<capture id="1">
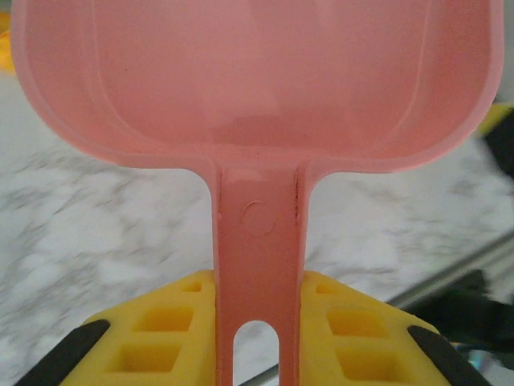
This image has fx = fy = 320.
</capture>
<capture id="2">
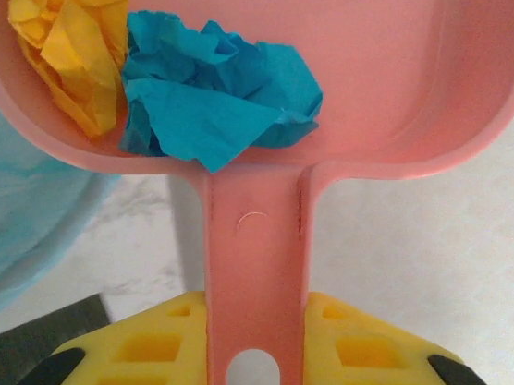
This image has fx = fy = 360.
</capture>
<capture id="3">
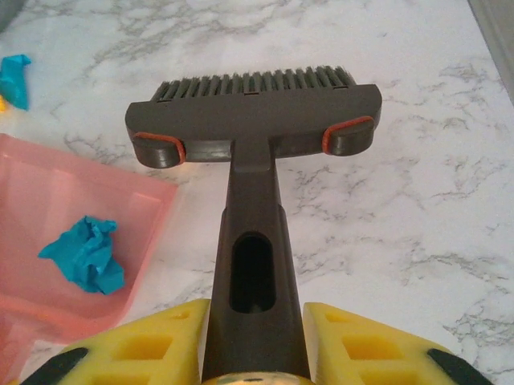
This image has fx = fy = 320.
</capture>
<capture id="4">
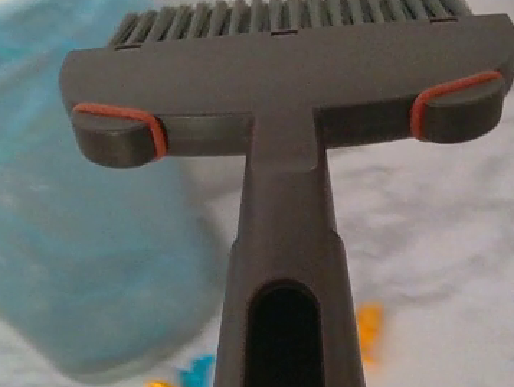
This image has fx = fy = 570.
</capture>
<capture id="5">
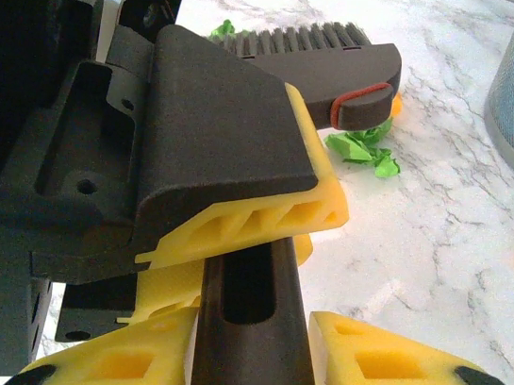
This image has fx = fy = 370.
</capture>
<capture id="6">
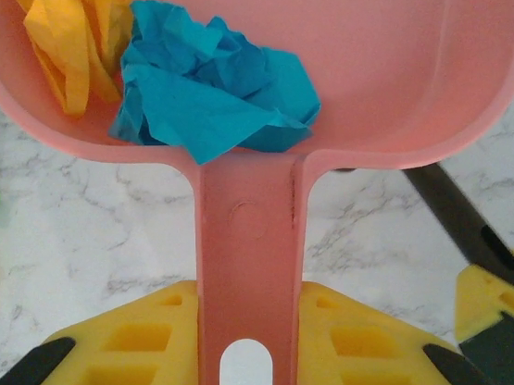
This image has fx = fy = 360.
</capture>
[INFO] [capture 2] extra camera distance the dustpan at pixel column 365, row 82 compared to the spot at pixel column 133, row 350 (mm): 45
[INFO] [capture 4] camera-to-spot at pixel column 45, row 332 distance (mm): 487
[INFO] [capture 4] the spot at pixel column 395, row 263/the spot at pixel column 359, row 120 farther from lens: spot at pixel column 395, row 263
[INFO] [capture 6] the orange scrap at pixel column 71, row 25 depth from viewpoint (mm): 91
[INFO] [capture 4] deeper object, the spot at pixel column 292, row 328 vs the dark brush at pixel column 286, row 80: dark brush at pixel column 286, row 80
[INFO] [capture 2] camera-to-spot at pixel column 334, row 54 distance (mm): 118
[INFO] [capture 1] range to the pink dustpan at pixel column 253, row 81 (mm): 118
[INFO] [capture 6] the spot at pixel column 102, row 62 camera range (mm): 102
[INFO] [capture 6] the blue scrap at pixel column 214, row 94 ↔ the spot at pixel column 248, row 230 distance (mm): 34
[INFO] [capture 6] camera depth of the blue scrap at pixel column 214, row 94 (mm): 88
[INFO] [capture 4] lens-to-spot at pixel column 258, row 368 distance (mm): 87
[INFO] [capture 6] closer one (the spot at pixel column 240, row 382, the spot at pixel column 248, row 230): spot at pixel column 248, row 230
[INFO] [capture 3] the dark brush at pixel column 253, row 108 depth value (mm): 163
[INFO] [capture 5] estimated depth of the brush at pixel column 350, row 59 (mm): 173
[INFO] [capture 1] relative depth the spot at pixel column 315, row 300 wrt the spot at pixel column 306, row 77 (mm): -43
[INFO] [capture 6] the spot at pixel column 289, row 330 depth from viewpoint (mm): 85
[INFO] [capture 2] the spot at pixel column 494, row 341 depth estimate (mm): 524
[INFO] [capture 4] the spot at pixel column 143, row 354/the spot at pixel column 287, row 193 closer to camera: spot at pixel column 287, row 193
